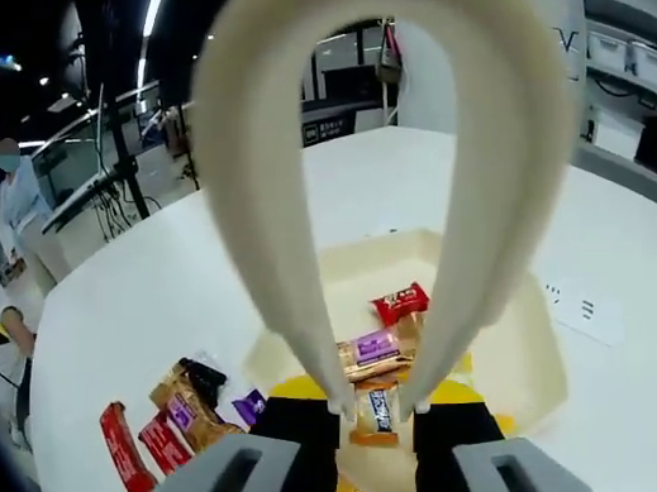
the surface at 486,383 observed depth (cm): 13.2
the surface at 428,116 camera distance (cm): 202.4
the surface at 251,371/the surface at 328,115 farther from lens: surface at 328,115
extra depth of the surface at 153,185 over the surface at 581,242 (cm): 311.7
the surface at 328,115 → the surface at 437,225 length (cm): 201.0
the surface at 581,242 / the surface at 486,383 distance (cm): 26.4
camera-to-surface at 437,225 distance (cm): 30.5
